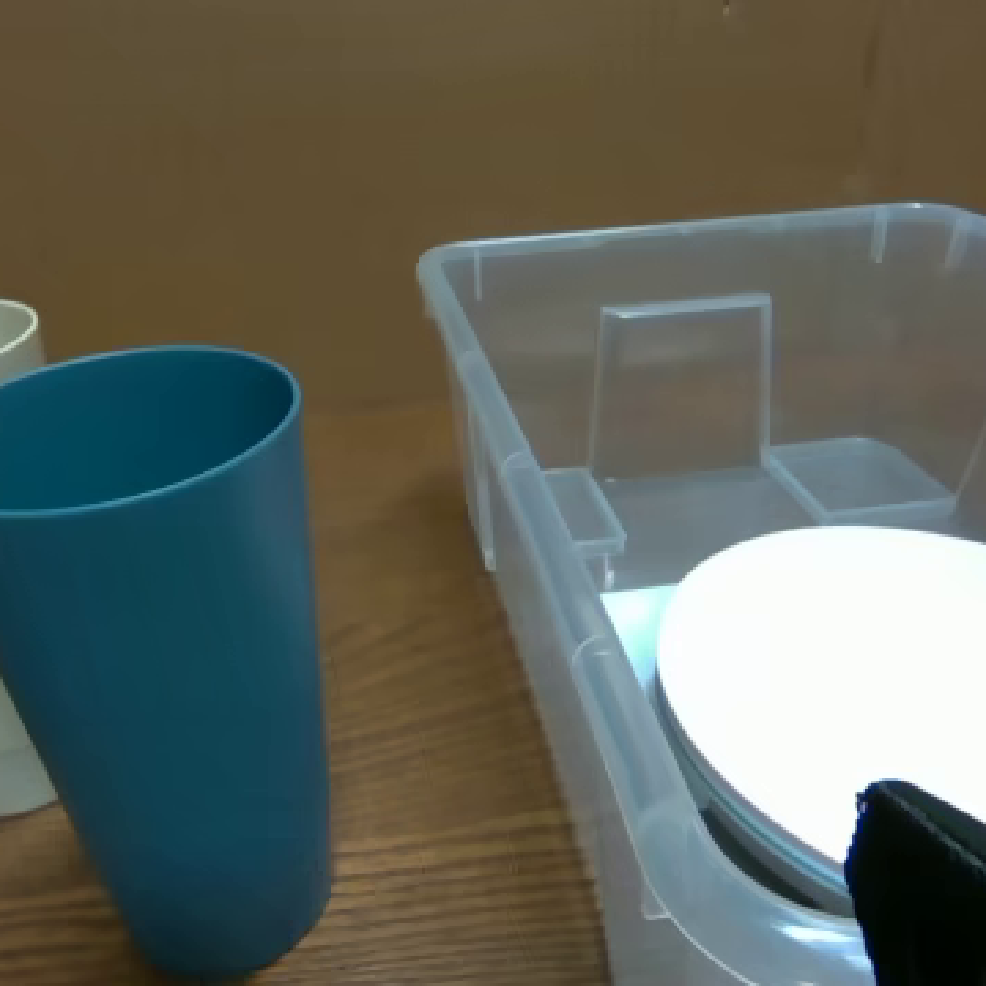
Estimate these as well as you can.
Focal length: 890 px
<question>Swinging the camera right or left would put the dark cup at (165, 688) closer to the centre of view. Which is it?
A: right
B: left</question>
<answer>B</answer>
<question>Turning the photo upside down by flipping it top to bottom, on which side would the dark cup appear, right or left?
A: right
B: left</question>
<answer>B</answer>
